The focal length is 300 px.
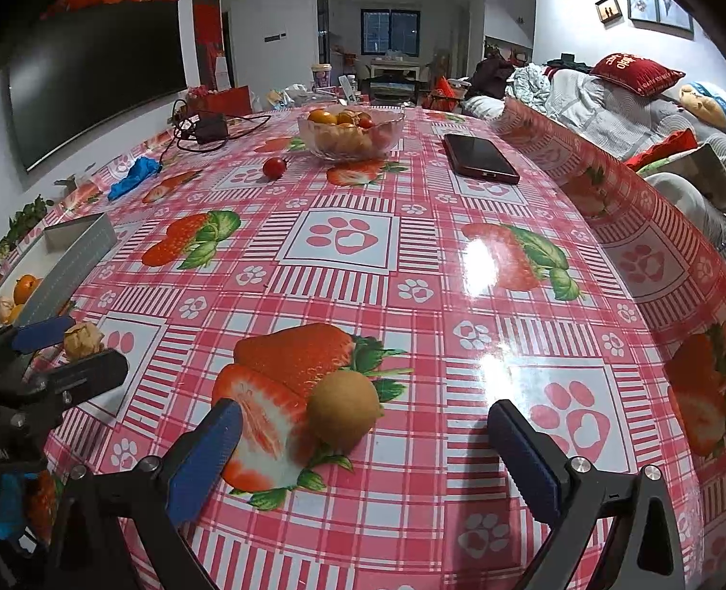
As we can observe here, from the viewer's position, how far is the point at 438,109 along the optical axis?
1.99m

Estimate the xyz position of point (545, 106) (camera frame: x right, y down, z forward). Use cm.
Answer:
(144.2, -154.1, 166.8)

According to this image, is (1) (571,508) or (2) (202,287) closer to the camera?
(1) (571,508)

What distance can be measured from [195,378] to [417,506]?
0.366 feet

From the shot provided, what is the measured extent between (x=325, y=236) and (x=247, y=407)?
0.12 m

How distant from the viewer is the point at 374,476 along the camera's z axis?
0.09 metres

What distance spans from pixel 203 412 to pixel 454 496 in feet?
0.35

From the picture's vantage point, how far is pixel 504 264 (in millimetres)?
179

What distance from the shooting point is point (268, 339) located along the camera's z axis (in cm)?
13.6

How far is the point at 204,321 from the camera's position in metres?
0.14

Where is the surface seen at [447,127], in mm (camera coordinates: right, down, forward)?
(154, -311, 465)

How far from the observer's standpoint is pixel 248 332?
5.50 inches

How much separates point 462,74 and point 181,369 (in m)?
5.93

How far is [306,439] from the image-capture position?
0.10 meters

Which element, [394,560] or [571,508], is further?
[394,560]

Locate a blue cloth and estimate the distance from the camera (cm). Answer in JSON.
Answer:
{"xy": [134, 177], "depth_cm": 34.5}

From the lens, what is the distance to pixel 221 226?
0.22 meters

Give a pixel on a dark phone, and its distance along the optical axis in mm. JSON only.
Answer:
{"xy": [479, 158], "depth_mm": 309}

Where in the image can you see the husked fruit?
(82, 340)

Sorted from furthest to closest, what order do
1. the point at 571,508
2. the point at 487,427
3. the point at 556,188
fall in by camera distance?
the point at 556,188 > the point at 487,427 > the point at 571,508

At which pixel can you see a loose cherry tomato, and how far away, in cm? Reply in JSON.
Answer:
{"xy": [274, 168], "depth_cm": 27.3}

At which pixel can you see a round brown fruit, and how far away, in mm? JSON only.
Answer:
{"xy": [345, 409], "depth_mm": 91}
